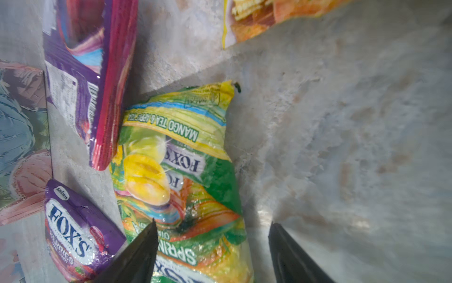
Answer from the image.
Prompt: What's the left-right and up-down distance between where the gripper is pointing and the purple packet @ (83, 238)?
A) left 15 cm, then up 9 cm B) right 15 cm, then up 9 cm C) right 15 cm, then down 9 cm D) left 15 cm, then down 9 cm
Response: D)

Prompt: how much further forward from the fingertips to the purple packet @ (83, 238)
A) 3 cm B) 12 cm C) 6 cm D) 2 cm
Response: C)

